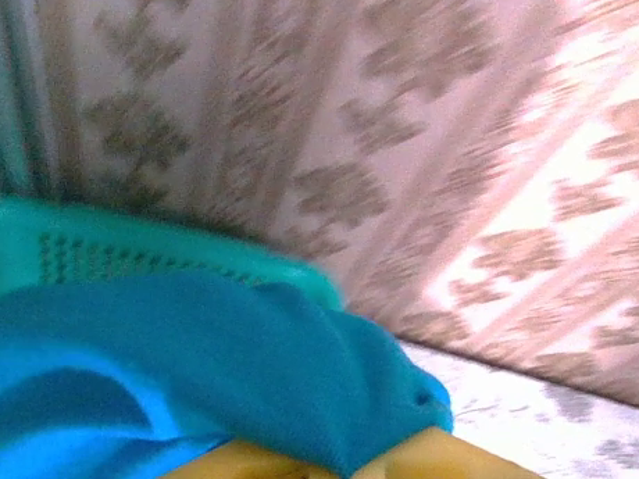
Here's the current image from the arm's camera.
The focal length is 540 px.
Query: How far do you reckon the spot at column 392, row 220 is from the spot at column 446, row 370?
[1] 19.6 centimeters [2] 28.3 centimeters
Result: 1
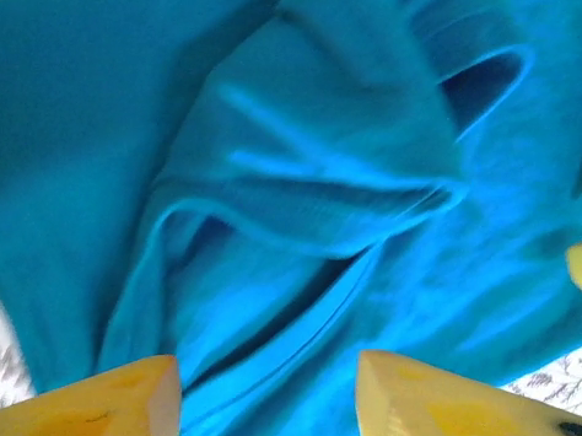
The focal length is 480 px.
Query: How far do you reckon the spot at column 100, row 430 is from the spot at column 80, row 391?
[1] 2.0 centimeters [2] 0.9 centimeters
Result: 2
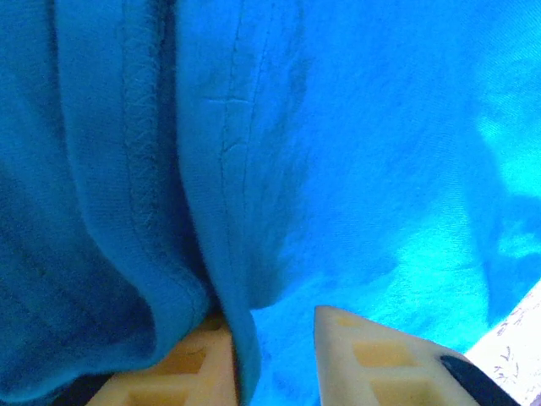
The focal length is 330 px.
Query: How far do you reckon the spot at column 80, row 186 is from the spot at column 310, row 233?
[1] 6.3 centimeters [2] 3.8 centimeters
Result: 1
